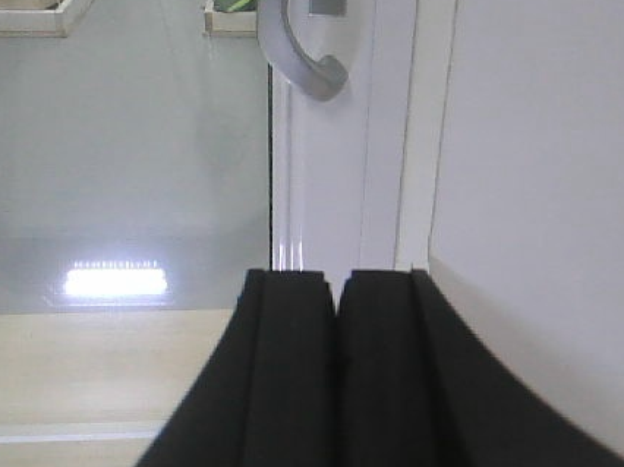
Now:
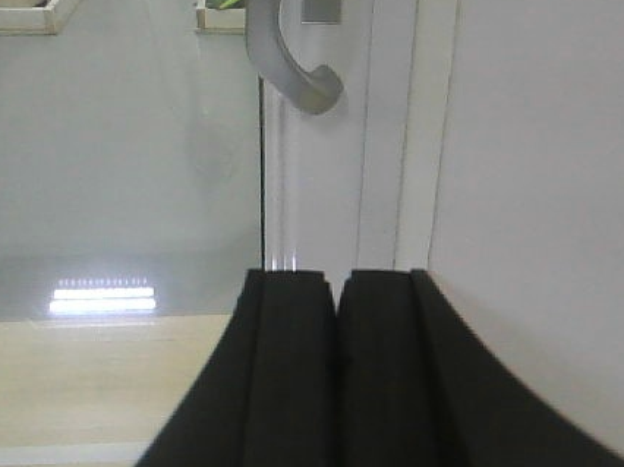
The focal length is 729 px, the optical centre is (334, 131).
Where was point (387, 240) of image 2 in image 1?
[389, 227]
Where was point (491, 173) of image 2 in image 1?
[491, 159]
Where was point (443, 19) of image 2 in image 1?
[443, 11]
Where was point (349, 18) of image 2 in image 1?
[353, 10]
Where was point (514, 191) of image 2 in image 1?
[514, 176]
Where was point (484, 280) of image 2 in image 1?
[485, 262]
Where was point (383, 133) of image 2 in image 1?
[386, 122]
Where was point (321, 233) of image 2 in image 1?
[327, 219]
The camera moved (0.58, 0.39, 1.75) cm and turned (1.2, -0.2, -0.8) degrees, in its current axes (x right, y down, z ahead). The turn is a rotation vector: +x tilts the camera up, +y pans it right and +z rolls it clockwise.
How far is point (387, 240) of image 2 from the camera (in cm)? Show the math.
Same point in image 1: (389, 227)
Lens distortion: small
With the camera's turn undone = (389, 227) rotated by (-1.2, 0.2, 0.8) degrees = (390, 243)
Disparity in x = 390 - 387 = 3 px, too small to triangulate
Depth ~ 60.2 cm
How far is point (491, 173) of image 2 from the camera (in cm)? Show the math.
Same point in image 1: (491, 159)
Lens distortion: small
With the camera's turn undone = (491, 159) rotated by (-1.2, 0.2, 0.8) degrees = (493, 177)
Disparity in y = 177 - 173 = 4 px, too small to triangulate
Depth ~ 58.5 cm
